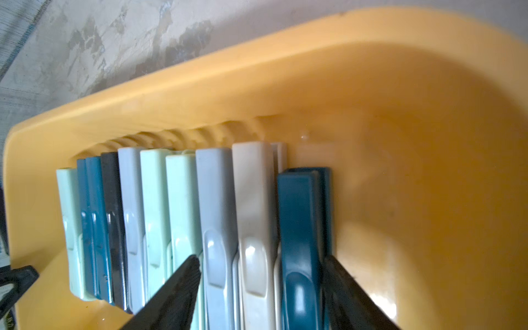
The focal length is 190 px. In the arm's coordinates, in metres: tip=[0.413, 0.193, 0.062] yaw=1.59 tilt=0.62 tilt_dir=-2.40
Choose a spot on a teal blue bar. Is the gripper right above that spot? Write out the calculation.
Teal blue bar: pixel (300, 228)
Spot straight below the gripper: (262, 269)
Error right in the picture ~ 0.019 m
Error up in the picture ~ 0.022 m
Picture right, in the arm's axes = (cos(yaw), sin(yaw)) = (cos(1.59), sin(1.59)) = (-0.019, 1.000)
Picture up, in the arm's axes = (-sin(yaw), cos(yaw)) = (-1.000, -0.019)
Move = error right * picture right + error up * picture up = 0.019 * (-0.019, 1.000) + 0.022 * (-1.000, -0.019) = (-0.022, 0.019) m
New position = tip + move = (0.413, 0.193) + (-0.022, 0.019) = (0.391, 0.212) m
Length of the move = sqrt((-0.022)**2 + 0.019**2) = 0.029 m
Lined up (within 0.02 m)? 0.029 >= 0.02, so no
